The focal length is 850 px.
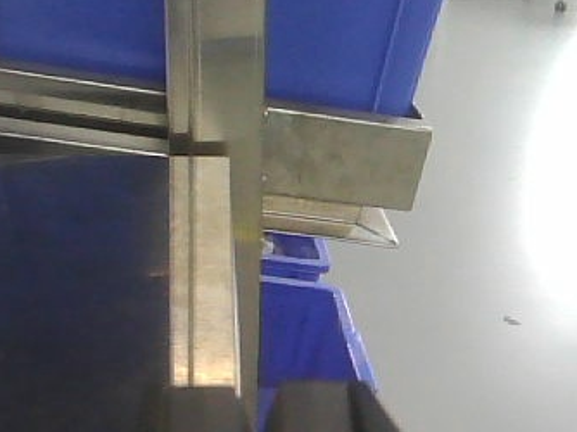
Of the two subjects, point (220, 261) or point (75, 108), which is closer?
point (220, 261)

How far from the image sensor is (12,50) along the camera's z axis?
59.3 cm

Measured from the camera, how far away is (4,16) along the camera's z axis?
58.3cm

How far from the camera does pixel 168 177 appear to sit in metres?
0.516

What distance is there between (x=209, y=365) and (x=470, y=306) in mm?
1357

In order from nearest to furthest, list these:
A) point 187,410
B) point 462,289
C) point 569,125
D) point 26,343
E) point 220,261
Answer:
point 187,410, point 26,343, point 220,261, point 462,289, point 569,125

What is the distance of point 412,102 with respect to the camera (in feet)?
2.158

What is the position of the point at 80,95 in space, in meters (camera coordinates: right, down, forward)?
(-0.143, -0.083, 0.585)

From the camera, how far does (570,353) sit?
5.029ft

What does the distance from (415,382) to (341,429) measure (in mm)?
1380

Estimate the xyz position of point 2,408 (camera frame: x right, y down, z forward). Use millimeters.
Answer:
(-108, 73, 321)

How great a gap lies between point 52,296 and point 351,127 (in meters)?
0.283

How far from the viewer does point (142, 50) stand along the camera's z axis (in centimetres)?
59.9

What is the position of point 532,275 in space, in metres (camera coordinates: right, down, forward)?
(0.495, 0.121, 1.763)

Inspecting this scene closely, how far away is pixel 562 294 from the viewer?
67.18 inches

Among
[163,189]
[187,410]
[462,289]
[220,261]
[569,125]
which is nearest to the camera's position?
[187,410]

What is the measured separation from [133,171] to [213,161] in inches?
2.00

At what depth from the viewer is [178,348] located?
0.362 m

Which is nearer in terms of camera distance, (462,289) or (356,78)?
(356,78)

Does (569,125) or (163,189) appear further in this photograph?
(569,125)

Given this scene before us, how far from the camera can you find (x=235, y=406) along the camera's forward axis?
104 mm

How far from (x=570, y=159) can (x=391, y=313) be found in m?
0.923

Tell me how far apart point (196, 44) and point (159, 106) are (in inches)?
2.92
